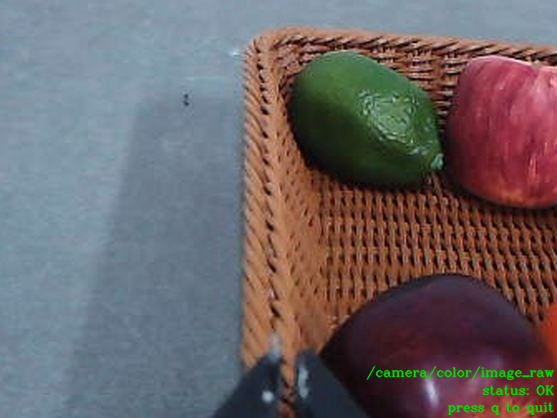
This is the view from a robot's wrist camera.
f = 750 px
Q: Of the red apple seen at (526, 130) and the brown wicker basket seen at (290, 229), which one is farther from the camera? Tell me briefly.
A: Farther: the red apple
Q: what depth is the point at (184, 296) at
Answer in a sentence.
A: Its depth is about 31.5 cm.
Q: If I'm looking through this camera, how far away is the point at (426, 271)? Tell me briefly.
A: About 32.4 cm.
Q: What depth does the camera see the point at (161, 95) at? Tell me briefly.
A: Looks like 46.6 cm.
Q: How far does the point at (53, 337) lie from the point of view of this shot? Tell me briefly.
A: Close to 28.9 cm.
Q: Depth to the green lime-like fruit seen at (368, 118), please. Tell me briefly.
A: Roughly 34.4 cm from the viewpoint.
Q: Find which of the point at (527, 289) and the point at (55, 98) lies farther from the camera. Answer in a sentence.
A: The point at (55, 98) is further away.
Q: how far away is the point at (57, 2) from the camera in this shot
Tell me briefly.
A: 58.3 cm or so.
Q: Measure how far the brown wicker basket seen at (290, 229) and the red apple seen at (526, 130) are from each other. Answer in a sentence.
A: It's about 13.3 cm.
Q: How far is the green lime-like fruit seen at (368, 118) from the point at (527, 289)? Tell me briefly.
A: 10.3 cm or so.
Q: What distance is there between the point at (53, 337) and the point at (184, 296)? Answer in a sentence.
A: They're about 5.4 cm apart.
